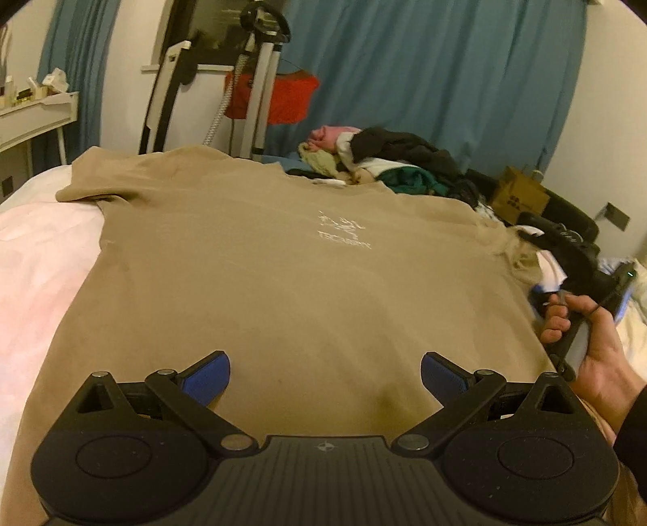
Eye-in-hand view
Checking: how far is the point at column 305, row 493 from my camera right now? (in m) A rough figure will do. 0.05 m
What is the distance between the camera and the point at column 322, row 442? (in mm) 61 mm
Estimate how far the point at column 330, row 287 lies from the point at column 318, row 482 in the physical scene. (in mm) 213 mm
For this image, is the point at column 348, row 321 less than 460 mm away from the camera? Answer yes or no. yes
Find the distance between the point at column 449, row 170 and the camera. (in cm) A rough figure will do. 107 cm
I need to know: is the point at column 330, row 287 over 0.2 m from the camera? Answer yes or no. yes
